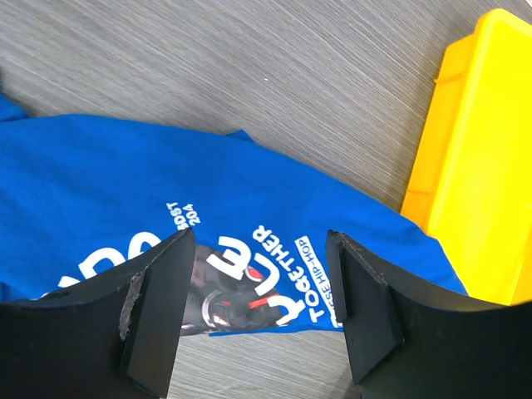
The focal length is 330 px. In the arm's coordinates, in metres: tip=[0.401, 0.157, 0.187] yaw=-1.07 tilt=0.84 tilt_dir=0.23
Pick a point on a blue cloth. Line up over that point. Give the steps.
Blue cloth: at (95, 187)
Spot straight below the gripper: (218, 210)
Error right in the image ≈ -0.092 m
Error up in the image ≈ 0.019 m
Image right, in the arm's axes = (cos(yaw), sin(yaw)) = (cos(-1.07), sin(-1.07)) = (0.480, -0.877)
Image up, in the arm's axes = (-sin(yaw), cos(yaw)) = (0.877, 0.480)
Move = error right · image right + error up · image up = -0.092 · (0.480, -0.877) + 0.019 · (0.877, 0.480) = (-0.027, 0.090) m
New position = tip + move = (0.401, 0.157) + (-0.027, 0.090) = (0.374, 0.247) m
Distance to move = √((-0.027)² + 0.090²) = 0.094 m
Already lined up (within 0.02 m)? 0.094 ≥ 0.02, so no
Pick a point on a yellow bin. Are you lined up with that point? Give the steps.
Yellow bin: at (468, 197)
Spot straight below the gripper: (218, 210)
Error right in the image ≈ 0.315 m
Error up in the image ≈ 0.005 m
Image right, in the arm's axes = (cos(yaw), sin(yaw)) = (cos(-1.07), sin(-1.07)) = (0.480, -0.877)
Image up, in the arm's axes = (-sin(yaw), cos(yaw)) = (0.877, 0.480)
Move = error right · image right + error up · image up = 0.315 · (0.480, -0.877) + 0.005 · (0.877, 0.480) = (0.156, -0.274) m
New position = tip + move = (0.401, 0.157) + (0.156, -0.274) = (0.557, -0.117) m
Distance to move = √(0.156² + (-0.274)²) = 0.315 m
Lined up (within 0.02 m)? 0.315 ≥ 0.02, so no
